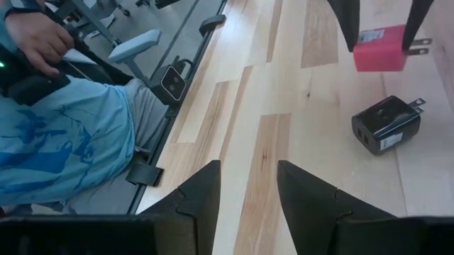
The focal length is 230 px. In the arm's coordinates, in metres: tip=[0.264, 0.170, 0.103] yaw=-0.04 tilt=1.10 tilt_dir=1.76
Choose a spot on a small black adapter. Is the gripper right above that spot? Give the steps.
Small black adapter: at (385, 125)
Spot straight below the gripper: (298, 234)
Error right in the image ≈ 0.088 m
Error up in the image ≈ 0.066 m
Image right, in the arm's axes = (cos(yaw), sin(yaw)) = (cos(-0.04), sin(-0.04)) = (0.999, -0.040)
Image up, in the arm's axes = (-sin(yaw), cos(yaw)) = (0.040, 0.999)
Move = error right × image right + error up × image up = 0.088 × (0.999, -0.040) + 0.066 × (0.040, 0.999) = (0.091, 0.062) m
Goal = tip + move = (0.264, 0.170) + (0.091, 0.062) = (0.355, 0.232) m
Distance to move = √(0.091² + 0.062²) = 0.110 m
Lined up (within 0.02 m)? 0.110 ≥ 0.02, so no
